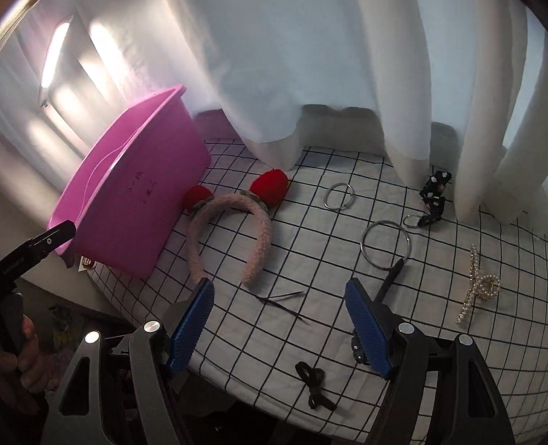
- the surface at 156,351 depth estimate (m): 0.063
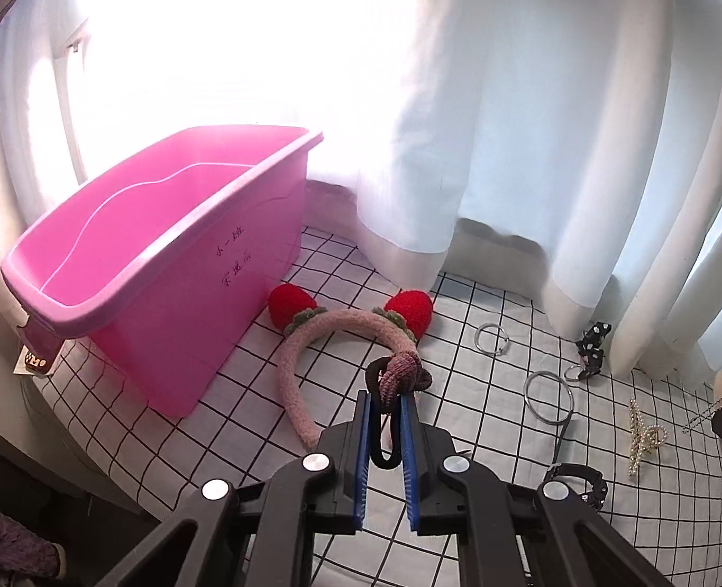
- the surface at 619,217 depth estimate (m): 0.259
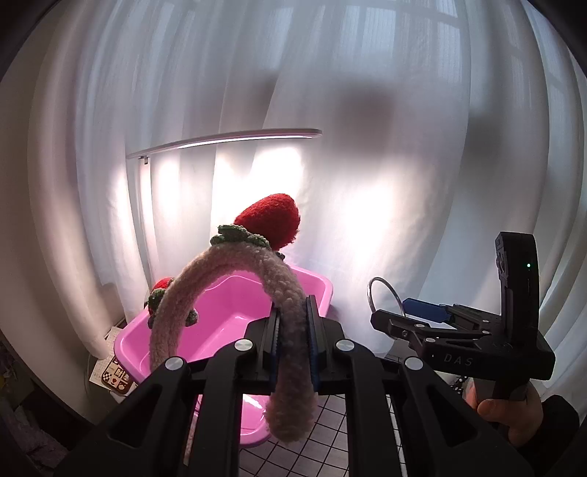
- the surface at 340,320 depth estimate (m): 0.507
